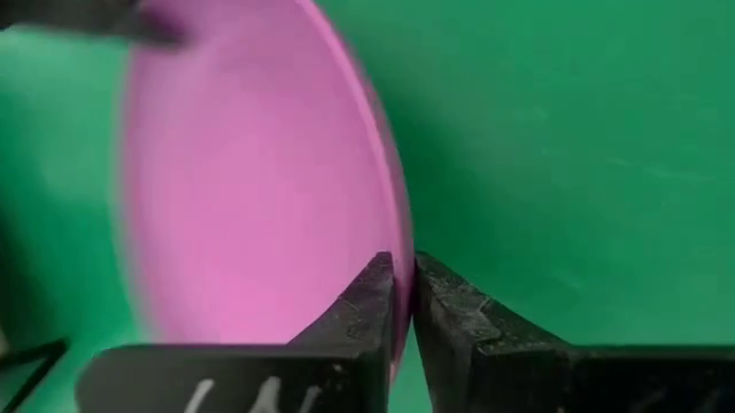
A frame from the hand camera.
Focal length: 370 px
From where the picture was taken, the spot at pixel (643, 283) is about 14.4 cm away.
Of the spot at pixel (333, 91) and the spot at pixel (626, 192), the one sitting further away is the spot at pixel (626, 192).
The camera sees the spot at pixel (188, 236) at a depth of 17.4 cm.
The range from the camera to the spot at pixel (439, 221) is 17.3 cm.
